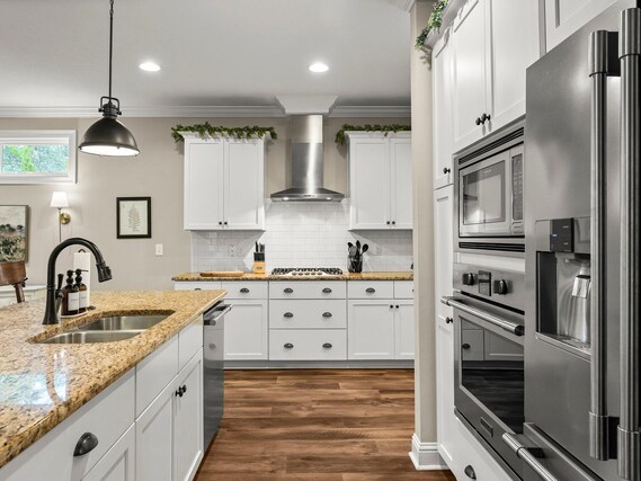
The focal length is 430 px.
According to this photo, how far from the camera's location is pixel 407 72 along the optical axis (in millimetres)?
3873

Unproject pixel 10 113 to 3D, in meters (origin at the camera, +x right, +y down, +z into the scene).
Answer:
(-3.46, -1.42, 4.72)

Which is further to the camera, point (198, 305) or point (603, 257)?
point (198, 305)

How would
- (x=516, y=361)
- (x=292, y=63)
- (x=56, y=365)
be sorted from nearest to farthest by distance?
(x=56, y=365) → (x=516, y=361) → (x=292, y=63)

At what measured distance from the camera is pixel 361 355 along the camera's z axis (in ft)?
13.9

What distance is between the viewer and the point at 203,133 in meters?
4.42

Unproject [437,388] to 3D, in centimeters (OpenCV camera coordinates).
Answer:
(62, 78, 232)

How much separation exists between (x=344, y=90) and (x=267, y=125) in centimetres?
99

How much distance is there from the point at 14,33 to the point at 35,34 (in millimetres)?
145

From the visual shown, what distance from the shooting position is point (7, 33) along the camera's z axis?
10.1 feet

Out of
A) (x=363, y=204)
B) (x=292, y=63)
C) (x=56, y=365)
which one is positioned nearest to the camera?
(x=56, y=365)

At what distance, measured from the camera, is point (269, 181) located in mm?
4855

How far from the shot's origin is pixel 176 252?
15.7 ft

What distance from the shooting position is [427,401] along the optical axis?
2.42 metres

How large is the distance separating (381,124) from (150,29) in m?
2.64

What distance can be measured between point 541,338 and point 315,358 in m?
3.31

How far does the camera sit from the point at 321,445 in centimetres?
265

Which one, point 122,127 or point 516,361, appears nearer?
point 516,361

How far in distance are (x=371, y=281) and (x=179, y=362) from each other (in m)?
2.61

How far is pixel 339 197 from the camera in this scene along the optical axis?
4560 mm

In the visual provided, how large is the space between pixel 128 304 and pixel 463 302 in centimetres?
168

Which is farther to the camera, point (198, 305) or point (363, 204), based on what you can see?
point (363, 204)

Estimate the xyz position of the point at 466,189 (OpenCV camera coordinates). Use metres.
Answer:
(0.62, -0.22, 1.87)
